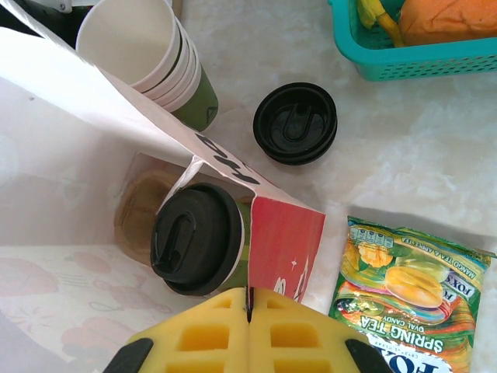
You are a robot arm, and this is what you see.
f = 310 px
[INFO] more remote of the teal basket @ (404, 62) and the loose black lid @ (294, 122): the loose black lid
